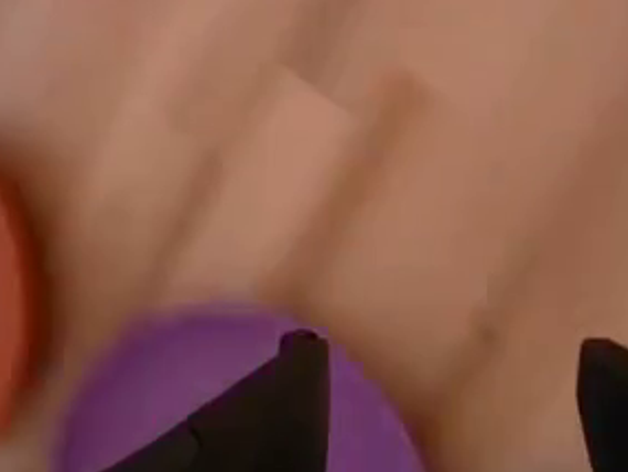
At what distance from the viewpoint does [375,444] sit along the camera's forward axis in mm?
277

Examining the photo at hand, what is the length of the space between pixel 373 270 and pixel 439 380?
0.170ft

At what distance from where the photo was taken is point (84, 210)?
0.348 m

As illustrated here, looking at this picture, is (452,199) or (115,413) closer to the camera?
(452,199)

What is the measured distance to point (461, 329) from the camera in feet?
0.910

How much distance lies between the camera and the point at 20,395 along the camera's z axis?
1.200 ft

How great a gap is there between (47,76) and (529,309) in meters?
0.246

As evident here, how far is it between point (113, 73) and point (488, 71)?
0.171 meters

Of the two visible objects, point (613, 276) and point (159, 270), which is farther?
point (159, 270)

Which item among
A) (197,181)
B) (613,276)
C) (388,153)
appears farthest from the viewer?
(197,181)

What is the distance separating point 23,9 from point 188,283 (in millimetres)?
154

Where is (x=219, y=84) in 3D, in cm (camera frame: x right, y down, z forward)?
(-3.9, -6.5, 31.6)

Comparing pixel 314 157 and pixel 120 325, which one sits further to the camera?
pixel 120 325

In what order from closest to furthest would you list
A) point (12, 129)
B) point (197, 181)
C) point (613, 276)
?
point (613, 276) → point (197, 181) → point (12, 129)

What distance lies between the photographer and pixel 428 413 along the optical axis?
0.284m

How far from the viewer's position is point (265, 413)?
0.078 meters

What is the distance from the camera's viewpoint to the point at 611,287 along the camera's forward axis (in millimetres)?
253

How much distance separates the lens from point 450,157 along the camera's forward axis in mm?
276

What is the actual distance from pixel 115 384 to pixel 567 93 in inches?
8.82

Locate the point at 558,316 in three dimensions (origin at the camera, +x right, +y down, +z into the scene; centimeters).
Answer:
(9.3, 3.1, 26.2)

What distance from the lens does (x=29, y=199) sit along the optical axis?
36.1 cm

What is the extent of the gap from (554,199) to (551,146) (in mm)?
20

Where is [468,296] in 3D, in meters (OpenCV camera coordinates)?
(0.061, 0.024, 0.276)
